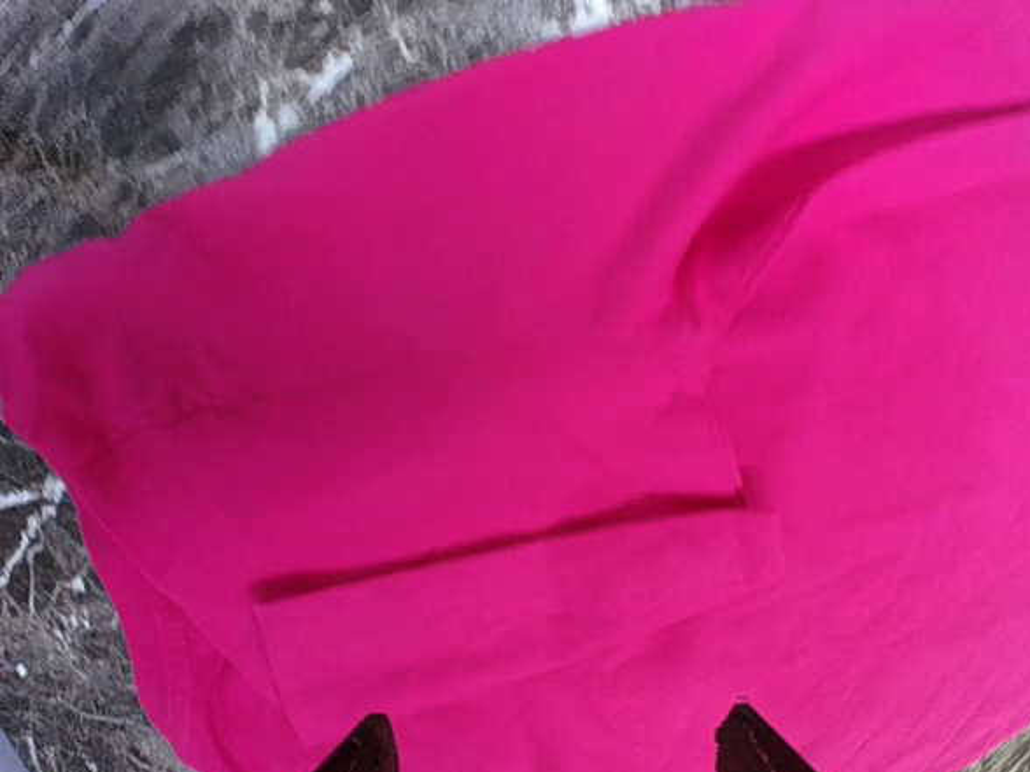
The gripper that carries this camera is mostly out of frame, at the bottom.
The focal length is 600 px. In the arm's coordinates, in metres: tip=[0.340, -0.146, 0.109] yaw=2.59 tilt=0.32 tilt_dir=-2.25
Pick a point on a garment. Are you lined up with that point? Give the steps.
Garment: at (652, 375)
Where the gripper would land: (544, 562)
Gap right in the picture ≈ 0.033 m
Gap up in the picture ≈ 0.058 m
Picture right, in the arm's axes = (cos(yaw), sin(yaw)) = (cos(2.59), sin(2.59)) = (-0.852, 0.524)
Picture up, in the arm's axes = (-sin(yaw), cos(yaw)) = (-0.524, -0.852)
Move = gap right * picture right + gap up * picture up = 0.033 * (-0.852, 0.524) + 0.058 * (-0.524, -0.852) = (-0.059, -0.032) m
New position = tip + move = (0.340, -0.146) + (-0.059, -0.032) = (0.281, -0.178) m
Distance to move = sqrt((-0.059)^2 + (-0.032)^2) = 0.067 m
Lined up (within 0.02 m)? 0.067 >= 0.02, so no
